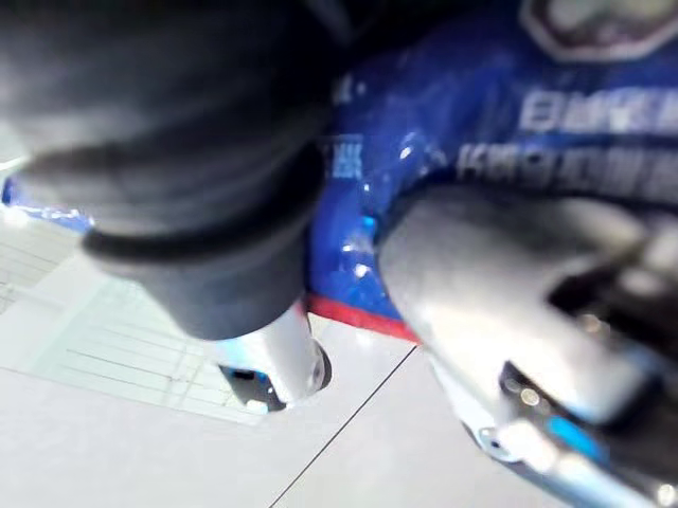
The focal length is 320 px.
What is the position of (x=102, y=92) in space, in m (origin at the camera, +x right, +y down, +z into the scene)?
(-0.059, -0.045, 0.082)

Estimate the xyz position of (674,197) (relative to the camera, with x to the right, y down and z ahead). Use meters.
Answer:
(0.103, -0.021, 0.094)

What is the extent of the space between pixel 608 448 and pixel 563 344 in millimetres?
29

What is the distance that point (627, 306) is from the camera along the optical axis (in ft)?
0.269

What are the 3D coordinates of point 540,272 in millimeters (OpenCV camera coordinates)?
(60, 2, 91)

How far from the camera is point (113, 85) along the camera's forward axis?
0.081 metres

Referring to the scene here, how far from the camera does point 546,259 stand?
9.1 centimetres

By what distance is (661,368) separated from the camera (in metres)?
0.076

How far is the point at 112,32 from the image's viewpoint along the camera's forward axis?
7.5 centimetres

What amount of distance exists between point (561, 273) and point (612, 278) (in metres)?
0.011

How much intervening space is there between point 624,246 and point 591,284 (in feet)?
0.041

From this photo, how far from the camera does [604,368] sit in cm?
8.4

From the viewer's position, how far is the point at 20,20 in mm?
69

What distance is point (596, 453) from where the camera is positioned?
88 mm

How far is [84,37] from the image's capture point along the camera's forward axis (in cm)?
7.4
